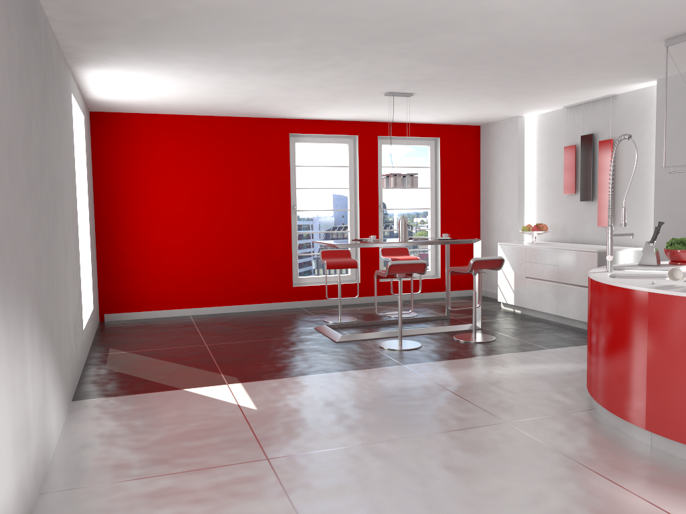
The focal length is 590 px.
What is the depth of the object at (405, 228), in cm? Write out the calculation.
Opposite edges: (404, 214), (404, 242)
Actual size ≈ 30.4 cm
Size in pixels = 242 - 214 = 28 px
Distance = focal length * actual size / size in pixels = 590 * 30.4 / 28 = 640.6 cm
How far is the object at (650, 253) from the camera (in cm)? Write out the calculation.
Opposite edges: (648, 241), (648, 265)
Actual size ≈ 17.9 cm
Size in pixels = 265 - 241 = 24 px
Distance = focal length * actual size / size in pixels = 590 * 17.9 / 24 = 440.0 cm
